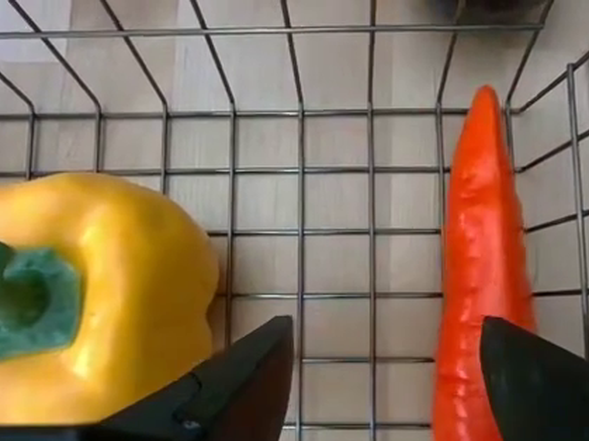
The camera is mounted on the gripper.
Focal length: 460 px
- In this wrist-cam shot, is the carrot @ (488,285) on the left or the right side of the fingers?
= right
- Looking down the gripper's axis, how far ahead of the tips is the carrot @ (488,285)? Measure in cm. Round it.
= 4
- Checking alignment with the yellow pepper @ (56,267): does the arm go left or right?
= left
